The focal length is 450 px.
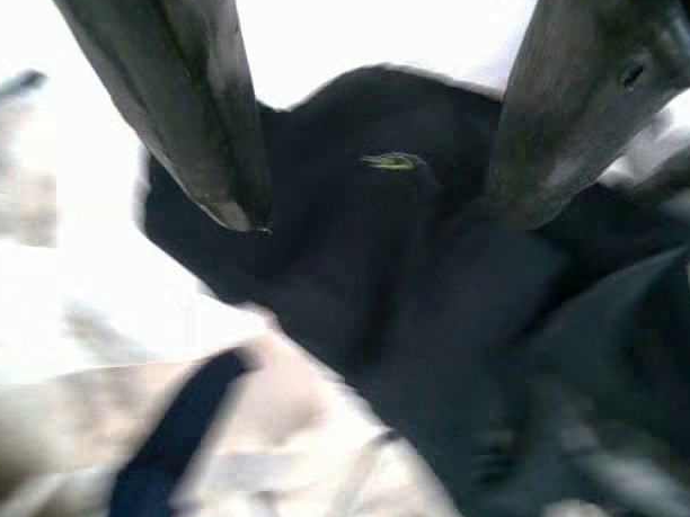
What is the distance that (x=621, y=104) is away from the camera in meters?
0.069

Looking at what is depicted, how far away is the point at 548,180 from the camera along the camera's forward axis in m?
0.080

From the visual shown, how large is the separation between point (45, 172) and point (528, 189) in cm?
101.4

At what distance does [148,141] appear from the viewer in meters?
0.068

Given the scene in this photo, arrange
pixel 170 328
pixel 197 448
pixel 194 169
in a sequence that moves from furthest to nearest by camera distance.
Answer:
pixel 170 328
pixel 197 448
pixel 194 169

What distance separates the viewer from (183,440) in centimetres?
82.7

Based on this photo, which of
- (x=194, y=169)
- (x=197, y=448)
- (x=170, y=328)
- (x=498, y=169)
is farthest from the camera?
(x=170, y=328)

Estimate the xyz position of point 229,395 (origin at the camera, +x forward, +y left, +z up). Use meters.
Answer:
(0.902, 0.233, -0.277)

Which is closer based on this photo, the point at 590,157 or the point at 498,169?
the point at 590,157

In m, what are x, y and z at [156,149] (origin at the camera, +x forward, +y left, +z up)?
(0.069, 0.029, 0.017)

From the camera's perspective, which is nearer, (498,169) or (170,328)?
(498,169)

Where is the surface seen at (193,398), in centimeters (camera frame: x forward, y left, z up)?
(86.1, 29.2, -27.0)

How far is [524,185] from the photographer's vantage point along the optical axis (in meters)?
0.087

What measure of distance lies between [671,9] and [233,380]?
945 mm

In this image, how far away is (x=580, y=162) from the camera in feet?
0.239

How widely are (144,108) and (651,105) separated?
0.249 ft

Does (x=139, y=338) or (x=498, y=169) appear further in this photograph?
(x=139, y=338)

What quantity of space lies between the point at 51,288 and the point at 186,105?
1107 millimetres

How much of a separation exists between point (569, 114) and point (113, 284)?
103.4 cm

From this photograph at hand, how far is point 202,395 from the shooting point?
86.6 centimetres

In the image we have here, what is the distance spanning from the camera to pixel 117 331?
3.287 feet

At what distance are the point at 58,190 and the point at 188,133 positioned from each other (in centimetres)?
99.2

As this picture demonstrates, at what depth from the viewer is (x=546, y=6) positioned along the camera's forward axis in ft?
0.237
